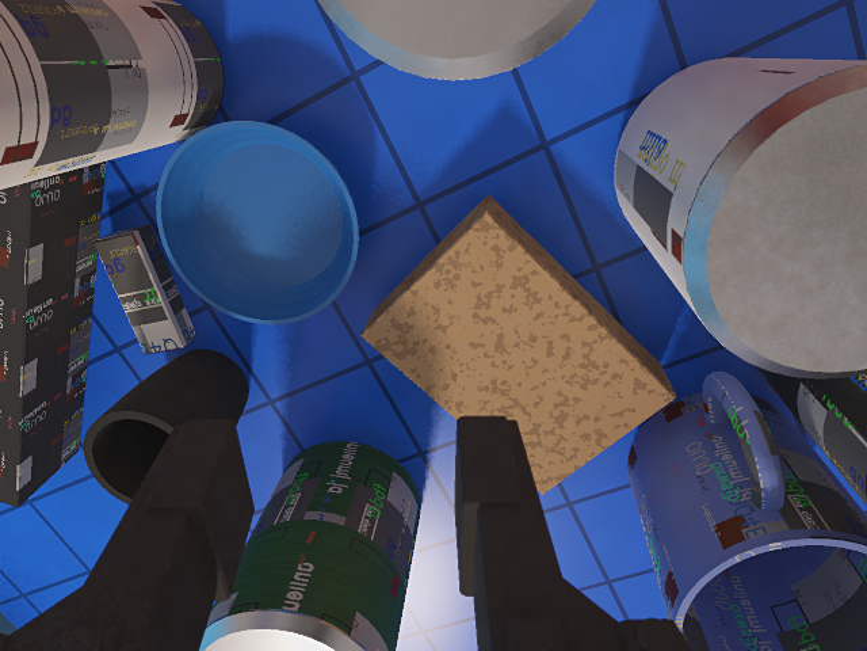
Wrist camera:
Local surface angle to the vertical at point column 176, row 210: 24 degrees
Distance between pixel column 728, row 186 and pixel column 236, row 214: 19.4 centimeters
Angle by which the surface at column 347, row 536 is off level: 90 degrees
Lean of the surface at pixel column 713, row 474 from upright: 1 degree
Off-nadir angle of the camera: 25 degrees
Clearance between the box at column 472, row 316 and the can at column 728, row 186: 3.1 centimeters
